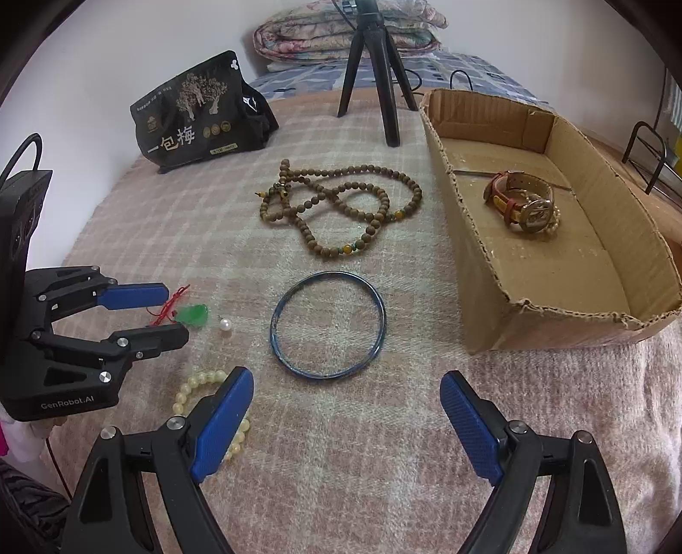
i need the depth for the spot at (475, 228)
Maybe 10 centimeters.
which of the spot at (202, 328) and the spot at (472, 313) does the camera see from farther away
The spot at (202, 328) is further.
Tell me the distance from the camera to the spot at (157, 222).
Maybe 27 centimeters.
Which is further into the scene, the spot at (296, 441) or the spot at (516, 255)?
The spot at (516, 255), I'd say.
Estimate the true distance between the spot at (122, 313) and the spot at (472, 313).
It's about 29 centimeters.
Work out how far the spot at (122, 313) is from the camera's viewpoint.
Depth: 19 centimeters.
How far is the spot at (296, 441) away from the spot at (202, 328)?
Roughly 10 centimeters.
